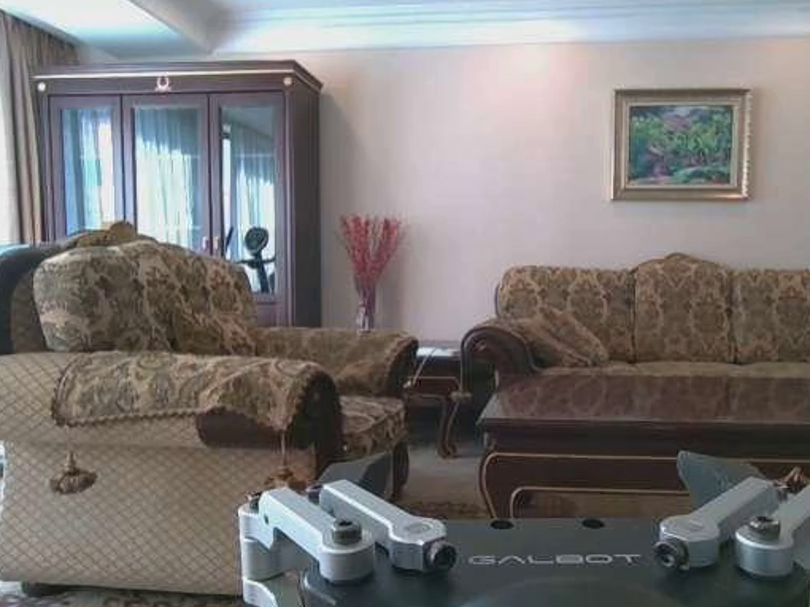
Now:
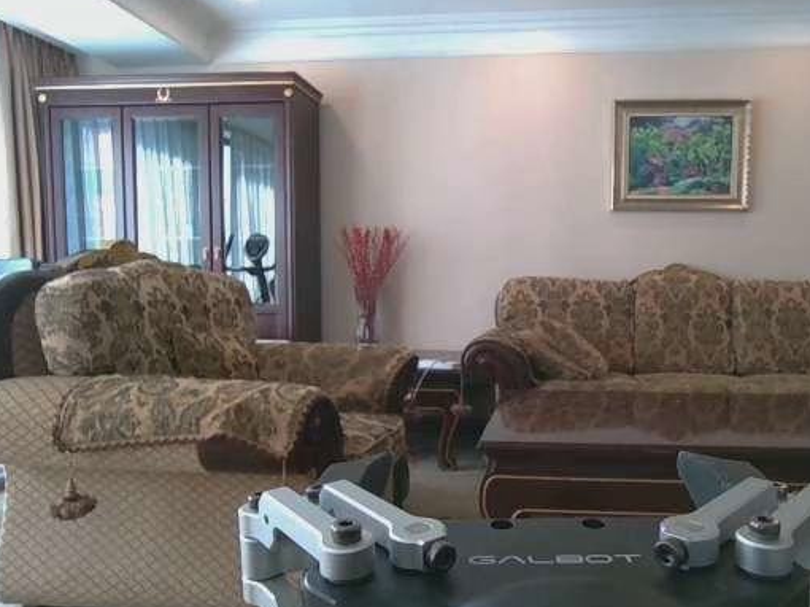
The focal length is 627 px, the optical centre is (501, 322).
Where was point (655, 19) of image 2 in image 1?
[655, 9]
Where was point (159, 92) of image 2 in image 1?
[158, 81]
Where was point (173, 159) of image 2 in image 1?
[173, 149]
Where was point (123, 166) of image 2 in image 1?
[122, 155]
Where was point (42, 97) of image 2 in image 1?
[41, 86]
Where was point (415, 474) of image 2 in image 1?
[414, 461]
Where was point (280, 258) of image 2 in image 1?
[280, 248]
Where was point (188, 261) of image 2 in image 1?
[187, 247]
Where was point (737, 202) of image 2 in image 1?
[737, 191]
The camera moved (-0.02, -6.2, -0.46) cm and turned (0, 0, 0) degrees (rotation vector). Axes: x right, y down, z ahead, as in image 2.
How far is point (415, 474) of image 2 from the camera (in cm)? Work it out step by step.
Match in image 1: (414, 461)
Lens distortion: small
With the camera's turn undone = (414, 461) rotated by (0, 0, 0) degrees = (414, 461)
Disparity in y = 461 - 474 = -13 px
Pixels from centre = 461 - 322 = 139 px
Depth = (focal length × move down - pixels from centre × move ahead) / disparity = (627 × (-6.2) - 139 × (-0.46)) / (-13) = (-3887.4 - (-63.94)) / (-13) = -3823.46 / (-13) = 294.1 cm
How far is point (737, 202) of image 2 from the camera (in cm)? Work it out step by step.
Match in image 1: (737, 191)
Lens distortion: small
With the camera's turn undone = (737, 191) rotated by (0, 0, 0) degrees = (737, 191)
Disparity in y = 191 - 202 = -11 px
Pixels from centre = 191 - 322 = -131 px
Depth = (focal length × move down - pixels from centre × move ahead) / disparity = (627 × (-6.2) - (-131) × (-0.46)) / (-11) = (-3887.4 - 60.26) / (-11) = -3947.66 / (-11) = 358.9 cm
